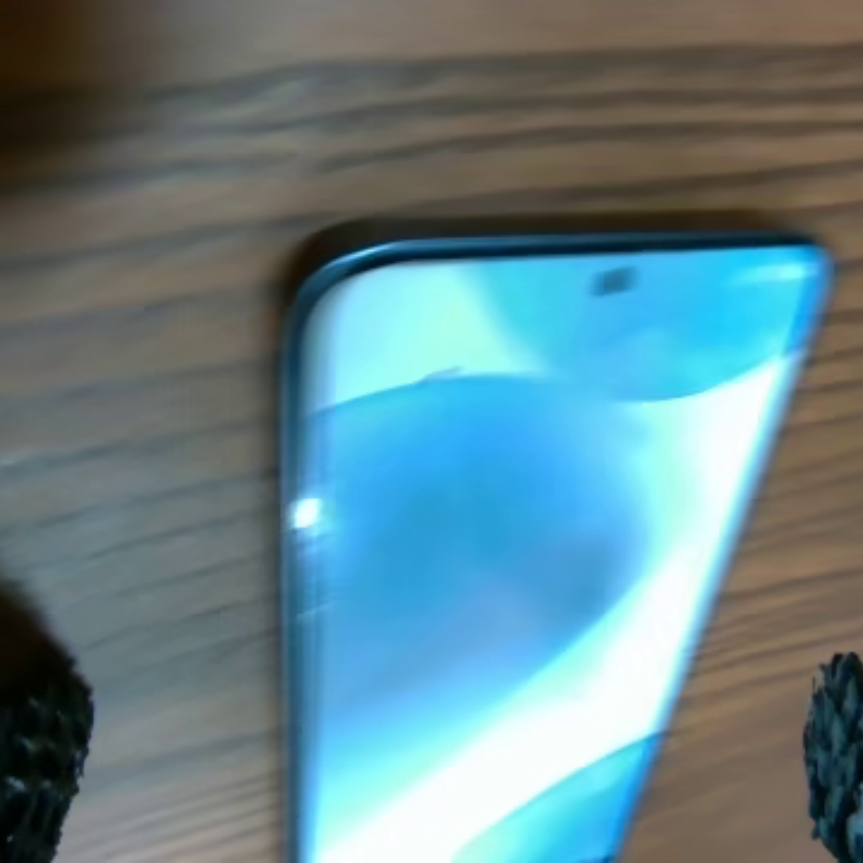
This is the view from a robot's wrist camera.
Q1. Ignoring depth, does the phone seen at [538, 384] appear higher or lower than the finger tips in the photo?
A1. higher

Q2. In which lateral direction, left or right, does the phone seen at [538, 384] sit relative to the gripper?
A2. right

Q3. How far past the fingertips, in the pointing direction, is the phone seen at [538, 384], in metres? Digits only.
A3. 0.017

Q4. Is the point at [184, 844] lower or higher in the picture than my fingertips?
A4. lower

